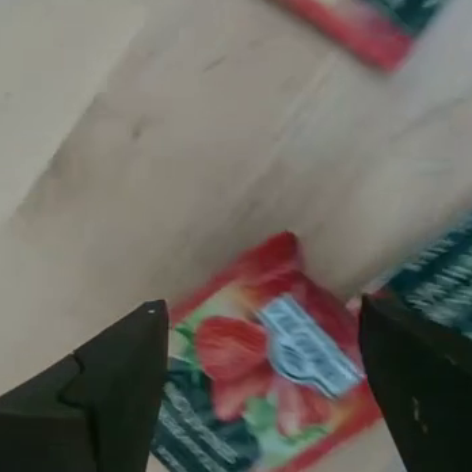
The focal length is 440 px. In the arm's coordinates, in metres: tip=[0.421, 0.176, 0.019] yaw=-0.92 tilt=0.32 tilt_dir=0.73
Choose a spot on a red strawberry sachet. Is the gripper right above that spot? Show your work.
Red strawberry sachet: pixel (267, 402)
Going straight down, the gripper lands at: (258, 302)
Error right in the image ~ 0.003 m
Error up in the image ~ -0.027 m
Image right, in the arm's axes = (cos(yaw), sin(yaw)) = (cos(-0.92), sin(-0.92)) = (0.606, -0.796)
Image up, in the arm's axes = (-sin(yaw), cos(yaw)) = (0.796, 0.606)
Move = error right * image right + error up * image up = 0.003 * (0.606, -0.796) + (-0.027) * (0.796, 0.606) = (-0.020, -0.019) m
Target = tip + move = (0.421, 0.176) + (-0.020, -0.019) = (0.401, 0.157) m
Distance to move = sqrt((-0.020)**2 + (-0.019)**2) = 0.028 m
Lined up (within 0.02 m)? 0.028 >= 0.02, so no
